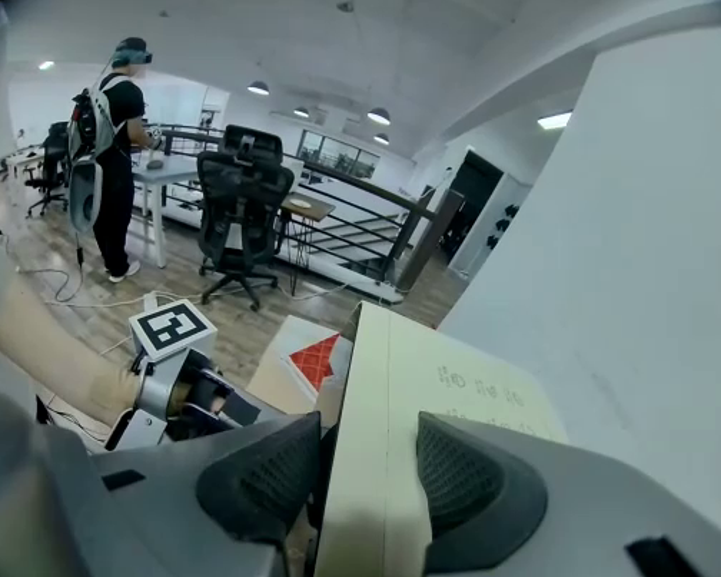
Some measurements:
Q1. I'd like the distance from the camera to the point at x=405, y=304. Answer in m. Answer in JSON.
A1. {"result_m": 2.37}

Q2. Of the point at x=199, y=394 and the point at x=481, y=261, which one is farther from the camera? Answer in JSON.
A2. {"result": "point at x=481, y=261"}

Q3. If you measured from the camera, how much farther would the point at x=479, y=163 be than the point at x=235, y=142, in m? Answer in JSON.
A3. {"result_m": 2.50}

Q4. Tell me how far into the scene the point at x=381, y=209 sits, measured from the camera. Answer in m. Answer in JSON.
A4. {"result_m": 2.22}

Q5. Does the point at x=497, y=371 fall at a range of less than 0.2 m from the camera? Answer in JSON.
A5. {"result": true}

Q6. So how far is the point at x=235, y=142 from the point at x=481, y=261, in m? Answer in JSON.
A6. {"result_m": 4.10}

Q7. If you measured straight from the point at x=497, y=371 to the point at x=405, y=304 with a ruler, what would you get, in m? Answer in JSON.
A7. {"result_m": 2.27}

